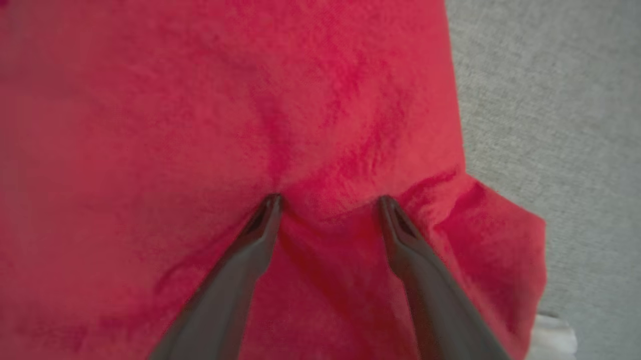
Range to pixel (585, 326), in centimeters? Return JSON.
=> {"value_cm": 12.6}
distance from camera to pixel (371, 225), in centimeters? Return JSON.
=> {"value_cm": 10.0}
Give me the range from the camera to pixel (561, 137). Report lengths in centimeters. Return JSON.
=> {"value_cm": 9.4}
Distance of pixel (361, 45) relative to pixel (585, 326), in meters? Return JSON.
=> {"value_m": 0.188}
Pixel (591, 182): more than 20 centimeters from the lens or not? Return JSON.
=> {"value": false}
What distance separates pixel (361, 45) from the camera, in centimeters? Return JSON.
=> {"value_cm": 8.2}
